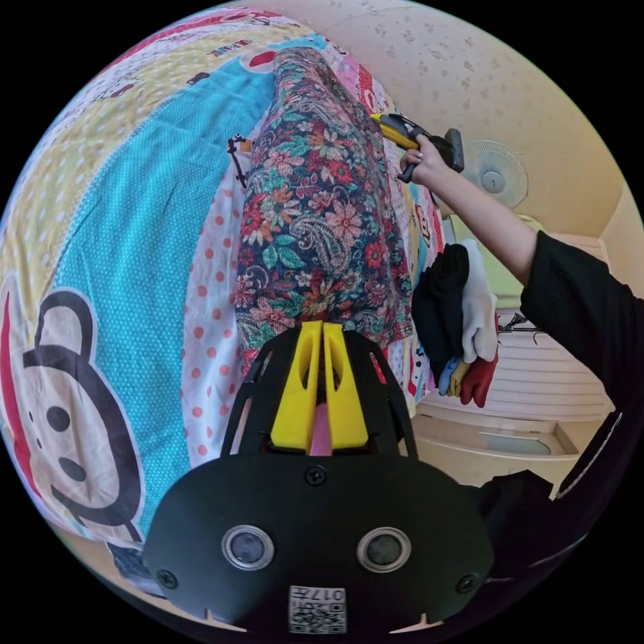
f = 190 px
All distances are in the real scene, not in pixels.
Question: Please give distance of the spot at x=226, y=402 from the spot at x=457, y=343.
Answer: 484 mm

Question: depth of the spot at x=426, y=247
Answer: 527 mm

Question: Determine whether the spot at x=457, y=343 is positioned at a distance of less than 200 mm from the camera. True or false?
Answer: false

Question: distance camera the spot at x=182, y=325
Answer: 97 mm

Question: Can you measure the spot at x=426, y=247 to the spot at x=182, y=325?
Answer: 652 mm

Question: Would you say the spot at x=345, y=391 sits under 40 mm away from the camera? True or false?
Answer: false

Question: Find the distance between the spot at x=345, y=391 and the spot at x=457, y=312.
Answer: 426 mm

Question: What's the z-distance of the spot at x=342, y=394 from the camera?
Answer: 77 mm

